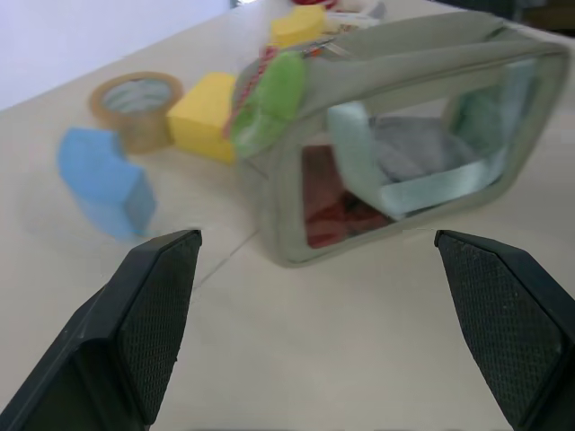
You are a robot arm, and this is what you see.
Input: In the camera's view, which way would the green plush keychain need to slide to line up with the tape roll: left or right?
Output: left
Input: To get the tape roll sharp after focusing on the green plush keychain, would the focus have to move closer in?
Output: no
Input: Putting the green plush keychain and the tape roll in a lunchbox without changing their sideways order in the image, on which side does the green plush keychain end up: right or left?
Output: right
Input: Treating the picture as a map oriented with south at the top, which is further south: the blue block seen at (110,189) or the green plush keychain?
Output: the green plush keychain
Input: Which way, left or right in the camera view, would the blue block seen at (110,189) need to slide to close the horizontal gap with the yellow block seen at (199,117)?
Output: right
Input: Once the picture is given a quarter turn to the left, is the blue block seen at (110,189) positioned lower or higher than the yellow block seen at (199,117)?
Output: lower
